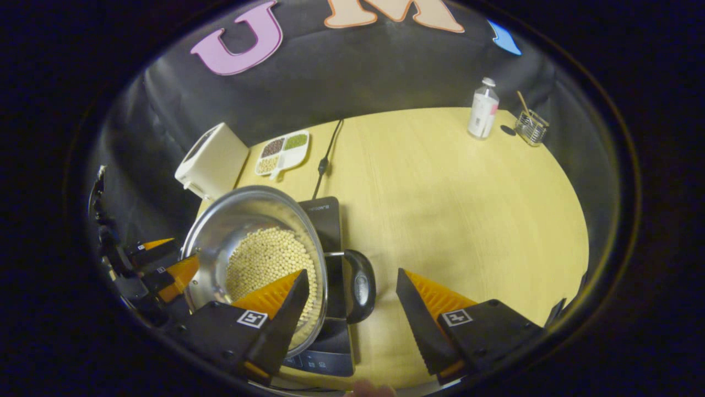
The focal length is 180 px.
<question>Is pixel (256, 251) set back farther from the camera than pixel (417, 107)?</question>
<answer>no</answer>
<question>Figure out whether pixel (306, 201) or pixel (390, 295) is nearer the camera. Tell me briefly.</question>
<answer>Should be pixel (390, 295).</answer>
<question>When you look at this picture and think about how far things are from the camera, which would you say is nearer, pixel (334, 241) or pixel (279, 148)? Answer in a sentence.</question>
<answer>It's pixel (334, 241).</answer>
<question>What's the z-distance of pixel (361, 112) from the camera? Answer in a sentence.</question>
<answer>Its depth is about 46.8 centimetres.</answer>
